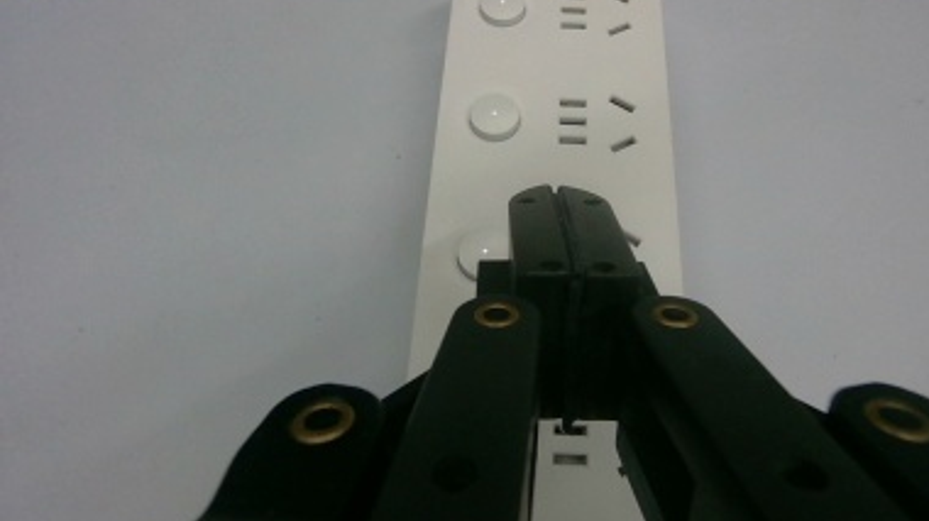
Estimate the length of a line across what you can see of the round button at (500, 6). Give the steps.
Physical span ≈ 1.4 cm
Edges: (480, 6), (524, 6)
Apparent span = 524 - 480 = 44 px
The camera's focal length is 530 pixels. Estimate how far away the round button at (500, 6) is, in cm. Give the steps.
Distance from the camera = focal length · physical span / apparent span = 530 · 1.4 / 44 = 16.9 cm
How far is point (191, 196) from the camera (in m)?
0.178
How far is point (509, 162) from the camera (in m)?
0.151
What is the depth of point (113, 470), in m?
0.145
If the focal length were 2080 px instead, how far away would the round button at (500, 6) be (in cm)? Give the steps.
Distance from the camera = focal length · physical span / apparent span = 2080 · 1.4 / 44 = 66.2 cm
